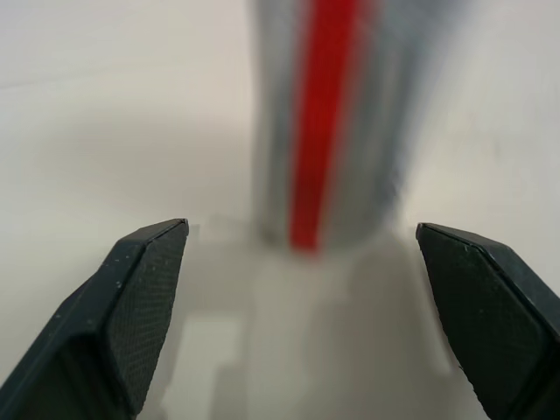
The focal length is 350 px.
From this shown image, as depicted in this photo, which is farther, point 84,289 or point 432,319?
point 432,319

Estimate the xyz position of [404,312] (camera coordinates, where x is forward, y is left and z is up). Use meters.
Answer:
(0.099, -0.036, -0.030)

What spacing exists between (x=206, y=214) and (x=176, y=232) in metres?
0.031

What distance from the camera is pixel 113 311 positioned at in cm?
5.9

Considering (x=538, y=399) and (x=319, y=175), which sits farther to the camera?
(x=319, y=175)

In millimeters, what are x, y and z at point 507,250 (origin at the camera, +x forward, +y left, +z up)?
(71, -48, -8)

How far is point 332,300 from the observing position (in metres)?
0.103

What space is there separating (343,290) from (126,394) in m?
0.064

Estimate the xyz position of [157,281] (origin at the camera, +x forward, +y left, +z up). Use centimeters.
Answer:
(7.7, 2.8, -1.6)

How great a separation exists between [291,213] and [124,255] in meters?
0.053

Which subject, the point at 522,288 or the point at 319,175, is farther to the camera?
the point at 319,175

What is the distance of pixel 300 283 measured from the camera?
0.350 ft

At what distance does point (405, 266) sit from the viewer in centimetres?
10.8

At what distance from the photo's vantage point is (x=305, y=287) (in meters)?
0.106

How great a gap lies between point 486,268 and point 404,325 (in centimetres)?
3.6

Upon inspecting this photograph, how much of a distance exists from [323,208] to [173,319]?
5.6cm

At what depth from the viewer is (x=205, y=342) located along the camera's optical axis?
0.321 feet

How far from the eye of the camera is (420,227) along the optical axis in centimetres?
9.8

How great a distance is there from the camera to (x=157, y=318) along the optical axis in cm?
7.6

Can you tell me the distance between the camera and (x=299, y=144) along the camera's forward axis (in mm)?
81

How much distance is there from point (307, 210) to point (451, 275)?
0.141 ft
